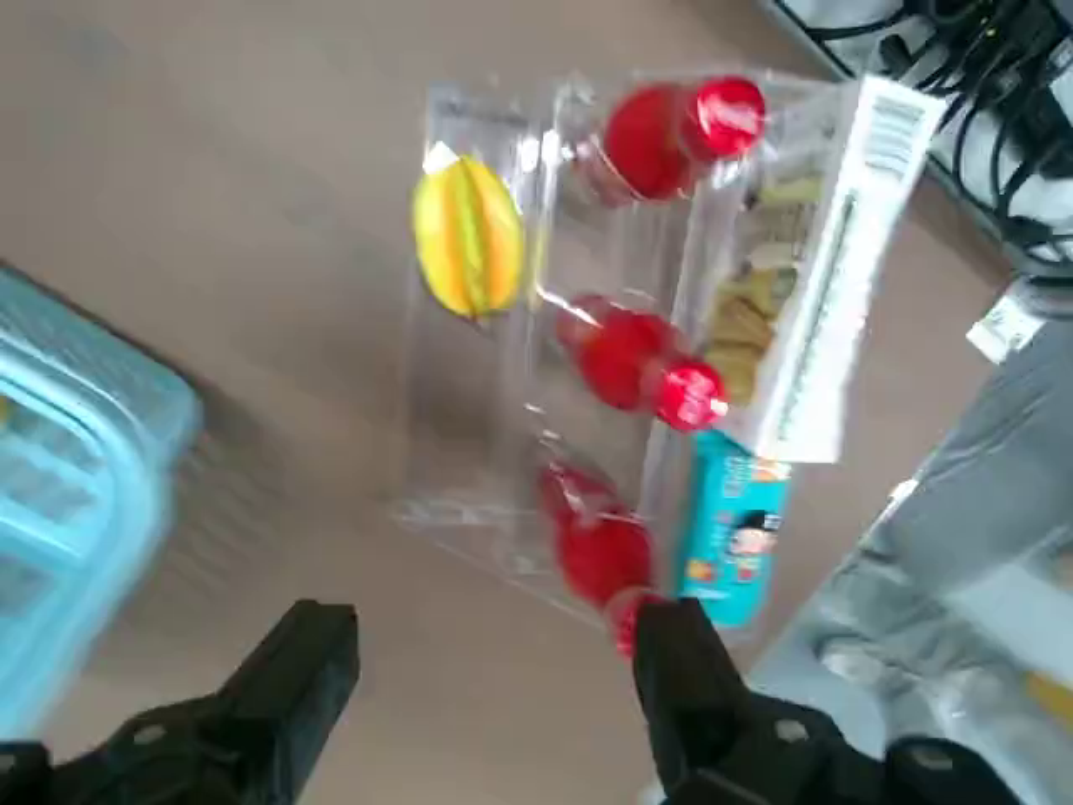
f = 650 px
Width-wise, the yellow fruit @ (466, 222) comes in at 7.0 cm.
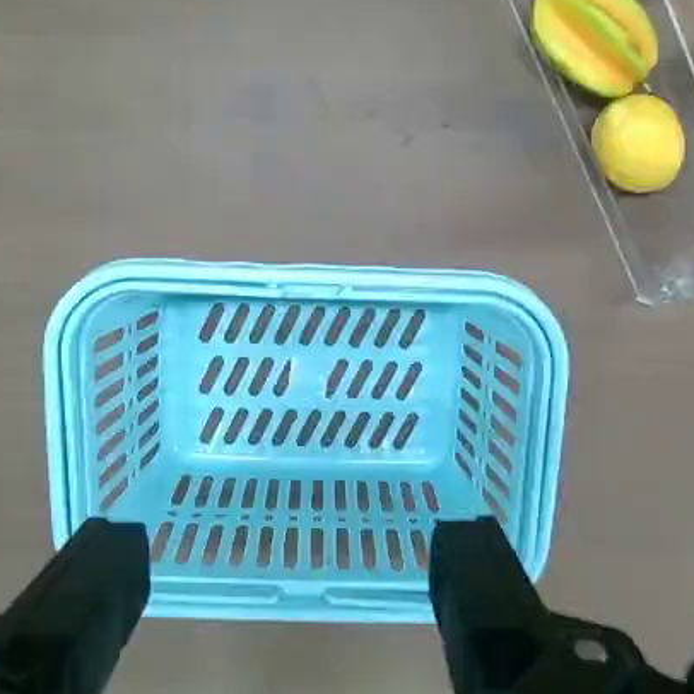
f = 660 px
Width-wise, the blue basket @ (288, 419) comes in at 31.9 cm.
